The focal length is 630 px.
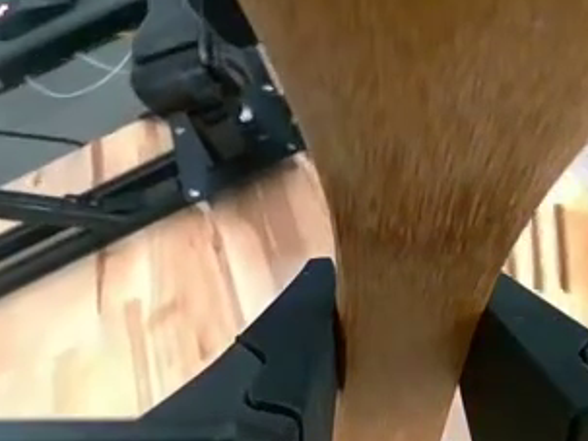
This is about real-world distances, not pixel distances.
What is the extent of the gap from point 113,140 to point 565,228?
60.0 centimetres

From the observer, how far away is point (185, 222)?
0.637 metres

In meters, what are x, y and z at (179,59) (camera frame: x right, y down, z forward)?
(-0.098, -0.140, 0.542)

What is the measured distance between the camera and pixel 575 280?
0.294 metres

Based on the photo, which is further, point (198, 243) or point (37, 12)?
point (37, 12)

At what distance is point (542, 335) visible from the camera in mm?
74

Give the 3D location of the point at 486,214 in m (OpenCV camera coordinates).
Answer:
(0.023, -0.001, 0.073)

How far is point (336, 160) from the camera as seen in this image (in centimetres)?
7.2

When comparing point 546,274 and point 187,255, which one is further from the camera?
point 187,255

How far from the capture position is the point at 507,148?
0.219 feet

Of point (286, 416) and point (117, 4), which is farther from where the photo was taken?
point (117, 4)

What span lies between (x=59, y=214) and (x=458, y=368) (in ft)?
1.928

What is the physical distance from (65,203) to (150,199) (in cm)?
8.0

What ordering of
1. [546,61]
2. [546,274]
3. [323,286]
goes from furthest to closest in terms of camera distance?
[546,274] > [323,286] > [546,61]

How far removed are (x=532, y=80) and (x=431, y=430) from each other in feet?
0.199

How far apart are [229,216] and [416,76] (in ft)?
1.837

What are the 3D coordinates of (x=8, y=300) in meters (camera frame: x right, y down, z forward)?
(-0.285, 0.078, 0.660)

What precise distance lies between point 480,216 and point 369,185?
0.014 meters

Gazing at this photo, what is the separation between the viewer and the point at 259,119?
2.044 ft

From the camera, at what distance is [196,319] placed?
1.812ft

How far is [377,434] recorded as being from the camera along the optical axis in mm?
99

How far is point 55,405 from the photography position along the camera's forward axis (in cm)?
55.1

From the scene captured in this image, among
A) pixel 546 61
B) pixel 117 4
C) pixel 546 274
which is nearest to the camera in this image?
pixel 546 61
